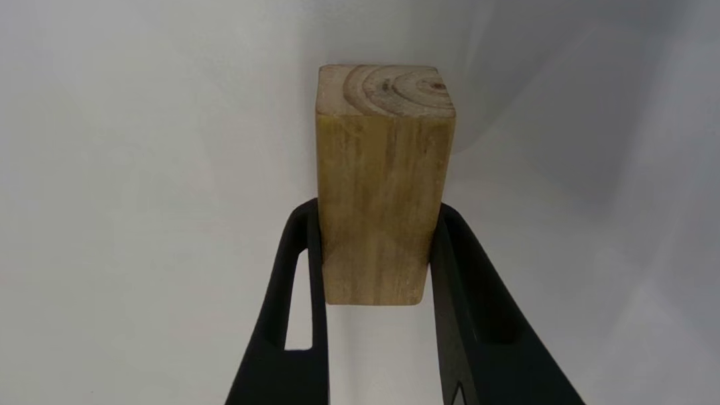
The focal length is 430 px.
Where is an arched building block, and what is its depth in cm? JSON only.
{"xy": [384, 180], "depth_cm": 9.5}
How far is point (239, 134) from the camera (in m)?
0.136
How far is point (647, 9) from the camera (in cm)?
9.6
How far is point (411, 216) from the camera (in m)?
0.101
